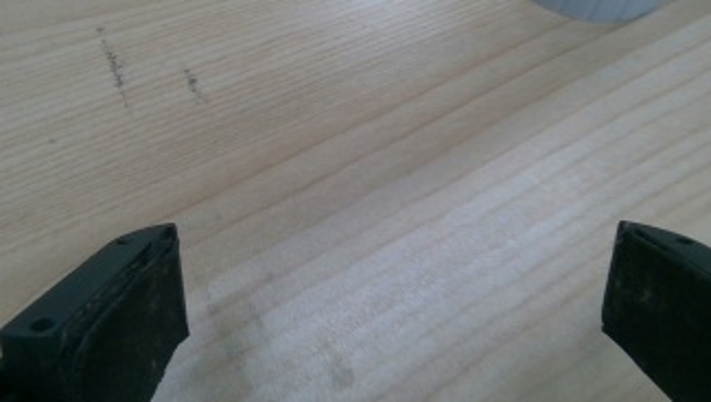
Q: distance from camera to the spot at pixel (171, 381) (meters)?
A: 0.108 meters
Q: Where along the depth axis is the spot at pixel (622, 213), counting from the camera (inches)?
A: 5.3 inches
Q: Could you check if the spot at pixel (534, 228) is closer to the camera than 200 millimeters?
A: yes
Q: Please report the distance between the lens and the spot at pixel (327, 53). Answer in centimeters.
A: 15.9 centimeters
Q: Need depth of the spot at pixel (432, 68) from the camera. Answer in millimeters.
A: 157 millimeters
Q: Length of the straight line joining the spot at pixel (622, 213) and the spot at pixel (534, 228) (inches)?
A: 1.0 inches
